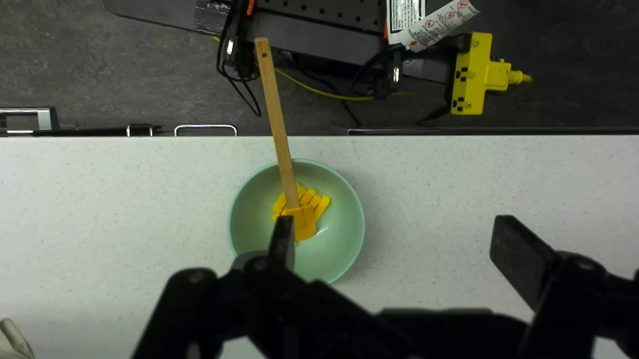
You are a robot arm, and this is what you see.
Question: Does the wooden spoon at [274, 109] lie beyond 50 cm of the camera? (Y/N)
Answer: N

Question: Is the yellow power strip at [472, 74] less than 40 cm away from where the picture was taken? (Y/N)
Answer: N

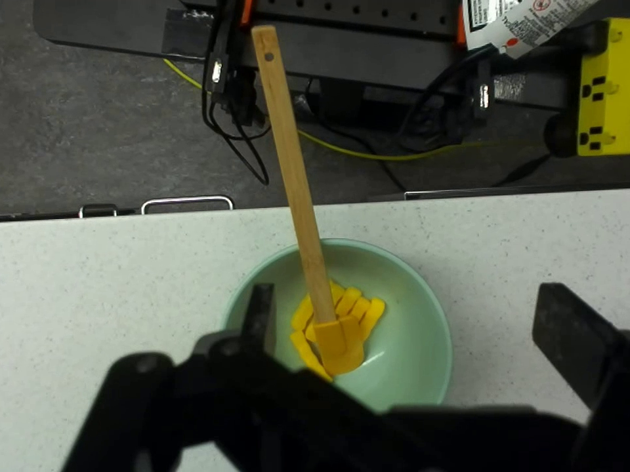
Question: Does the spot at pixel [302, 201] lie beyond 20 cm of the camera? (Y/N)
Answer: Y

Question: Is the spoon at [300, 200] less than 60 cm away from where the picture was taken? (Y/N)
Answer: Y

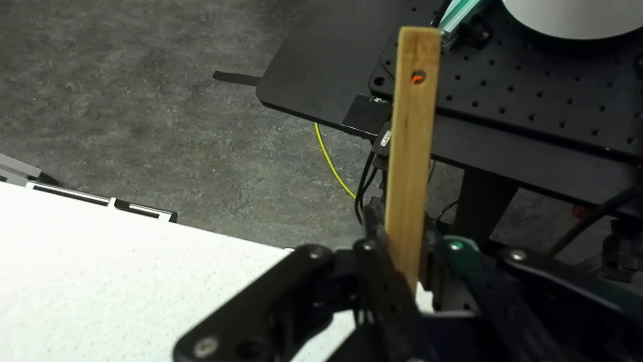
Question: Does the spot at pixel [36, 46] lie beyond 460 cm of the camera? (Y/N)
Answer: N

Question: Is the handle at [415, 130] less than 20 cm away from where the picture was taken? (Y/N)
Answer: Y

